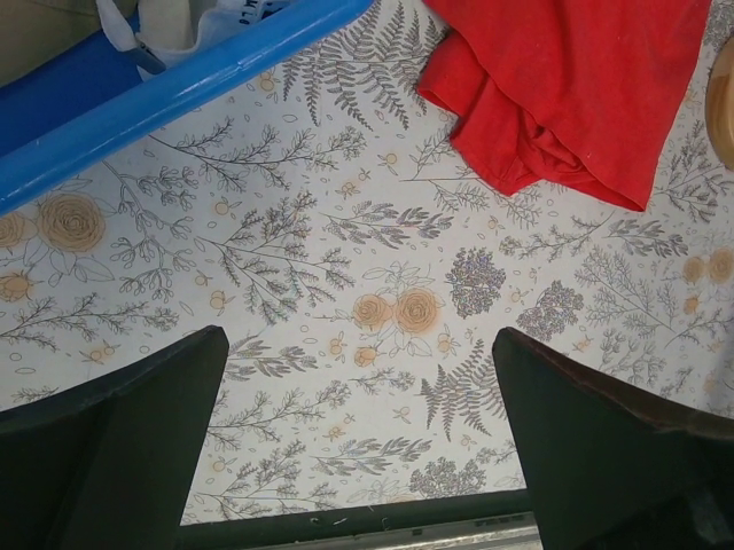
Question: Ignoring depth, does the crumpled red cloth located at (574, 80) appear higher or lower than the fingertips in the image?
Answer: In the image, the crumpled red cloth located at (574, 80) appears higher than the fingertips.

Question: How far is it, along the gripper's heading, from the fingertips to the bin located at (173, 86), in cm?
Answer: Close to 10.3 centimeters.

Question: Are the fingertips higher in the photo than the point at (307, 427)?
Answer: Yes.

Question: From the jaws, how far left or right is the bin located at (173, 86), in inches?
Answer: 3.1 inches left.

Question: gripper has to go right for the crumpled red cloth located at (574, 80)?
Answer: yes

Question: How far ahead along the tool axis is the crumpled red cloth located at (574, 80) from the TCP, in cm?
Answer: 27.1 centimeters ahead.

